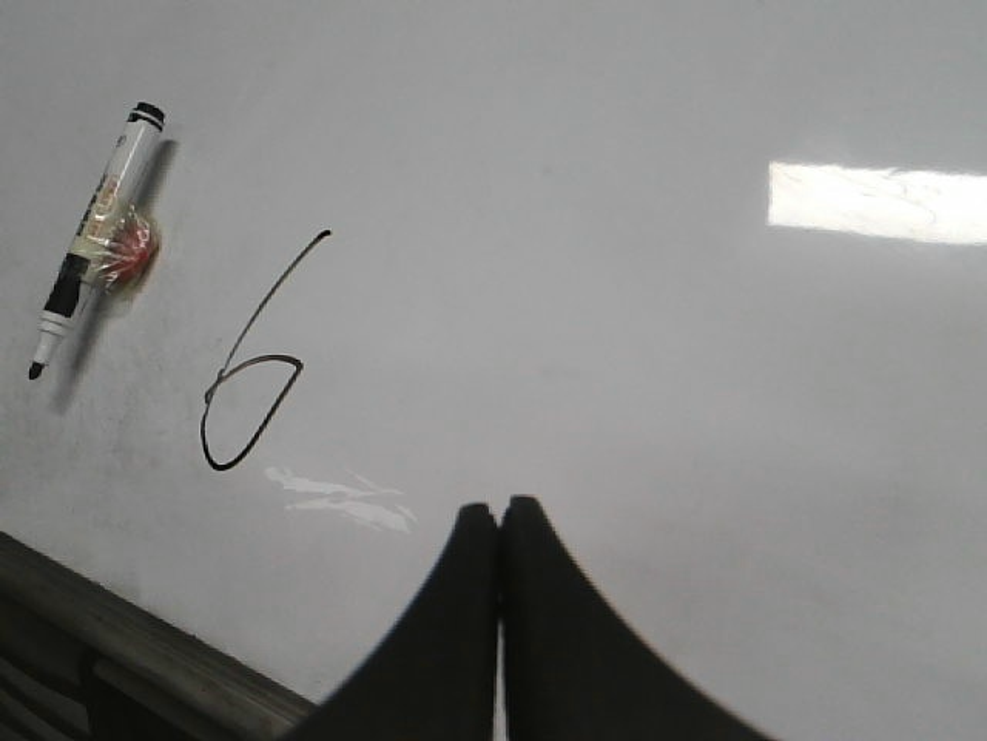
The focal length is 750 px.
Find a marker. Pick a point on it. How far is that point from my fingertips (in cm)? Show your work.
Where the fingertips would meet: at (504, 559), depth ≈ 11.7 cm
Marker: at (117, 186), depth ≈ 36.0 cm
Forward = object depth - fingertip depth = 36.0 - 11.7 = 24.3 cm
Right of the fingertips ≈ -18.1 cm
Down from the fingertips ≈ -11.1 cm
Total distance = √(forward² + right² + down²) = √(24.3² + (-18.1)² + (-11.1)²) = 32.3 cm
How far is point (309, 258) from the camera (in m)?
0.32
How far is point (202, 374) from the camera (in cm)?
33.2
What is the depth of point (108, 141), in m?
0.42
